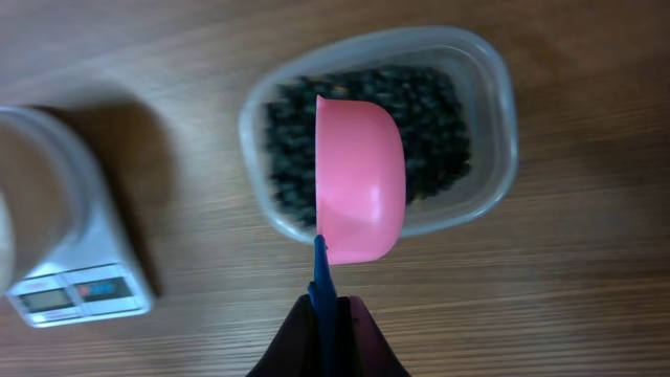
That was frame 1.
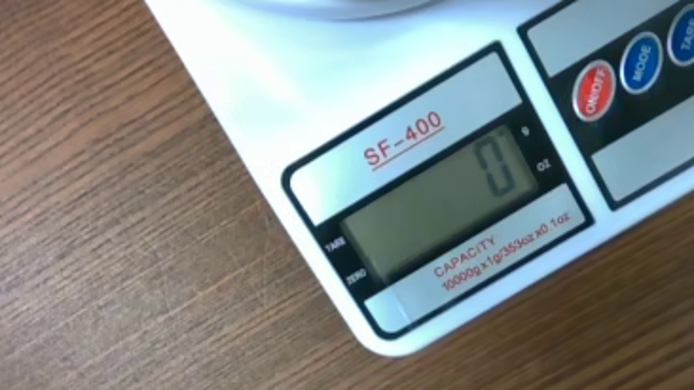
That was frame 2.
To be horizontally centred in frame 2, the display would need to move left.
